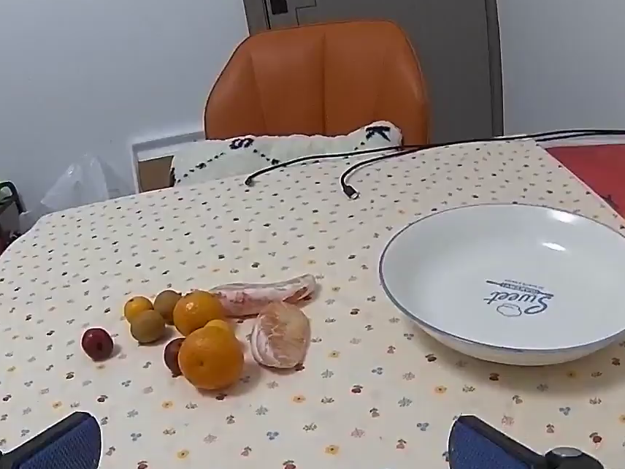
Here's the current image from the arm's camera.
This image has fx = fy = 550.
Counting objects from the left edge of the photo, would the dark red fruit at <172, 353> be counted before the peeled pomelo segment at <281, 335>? yes
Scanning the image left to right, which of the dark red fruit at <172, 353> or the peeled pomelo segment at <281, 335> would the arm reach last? the peeled pomelo segment
